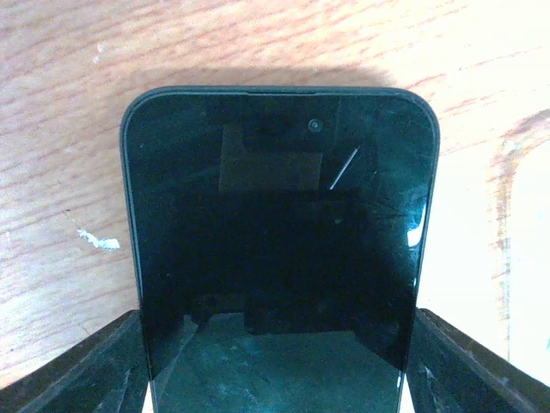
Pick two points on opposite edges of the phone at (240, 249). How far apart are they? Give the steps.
True size ≈ 7.0 cm
Edges: (133, 249), (422, 249)
Size in the image = 422 - 133 = 289 px
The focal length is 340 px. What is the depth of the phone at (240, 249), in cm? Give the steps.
Depth = focal length * true size / size in the image = 340 * 7.0 / 289 = 8.2 cm
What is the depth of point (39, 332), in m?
0.097
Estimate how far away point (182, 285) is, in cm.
8.2
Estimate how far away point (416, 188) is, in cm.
7.9
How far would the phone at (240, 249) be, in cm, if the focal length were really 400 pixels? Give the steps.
Depth = focal length * true size / size in the image = 400 * 7.0 / 289 = 9.7 cm
